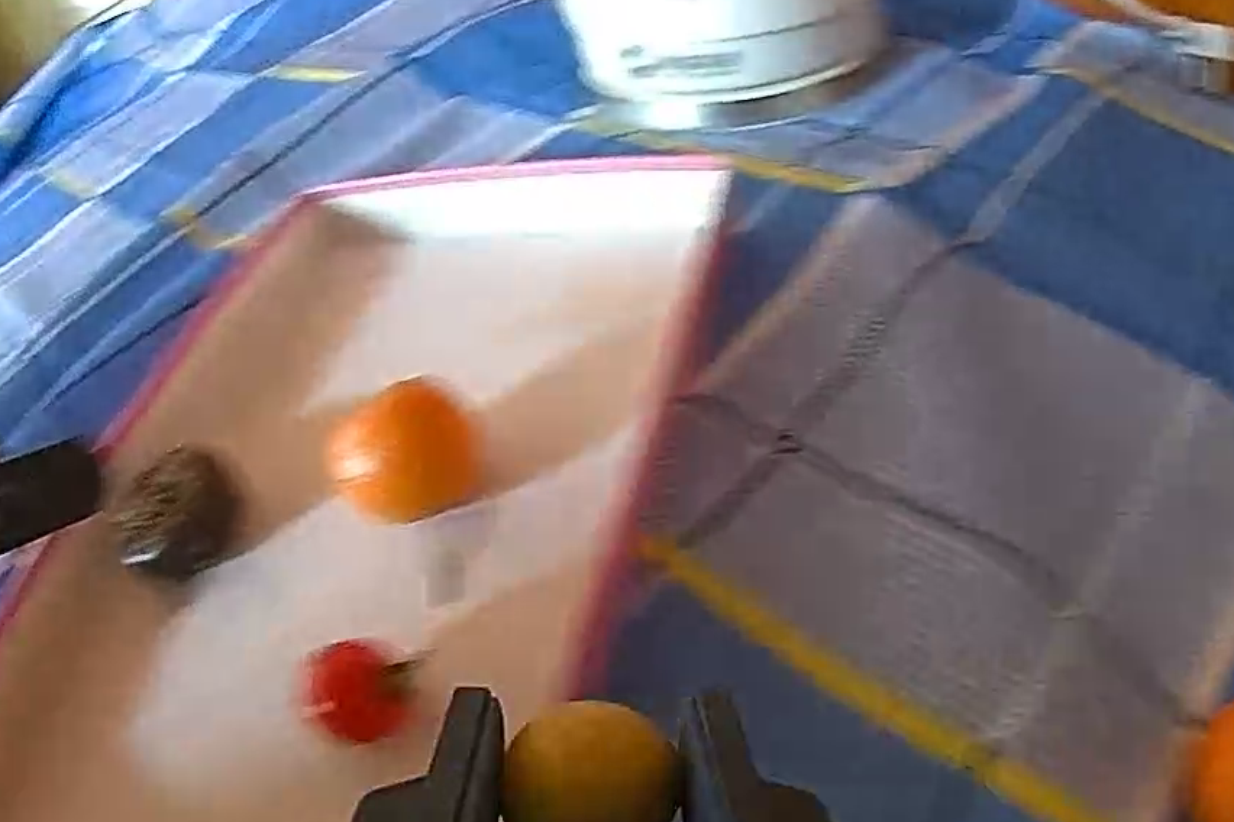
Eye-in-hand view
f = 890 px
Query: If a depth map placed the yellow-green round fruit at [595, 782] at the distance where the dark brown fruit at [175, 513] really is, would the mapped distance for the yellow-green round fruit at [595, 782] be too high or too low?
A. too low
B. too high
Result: B
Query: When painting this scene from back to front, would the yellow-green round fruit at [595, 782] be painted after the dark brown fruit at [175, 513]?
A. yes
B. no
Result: A
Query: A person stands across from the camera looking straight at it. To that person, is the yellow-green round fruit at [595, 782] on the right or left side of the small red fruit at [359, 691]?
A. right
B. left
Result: B
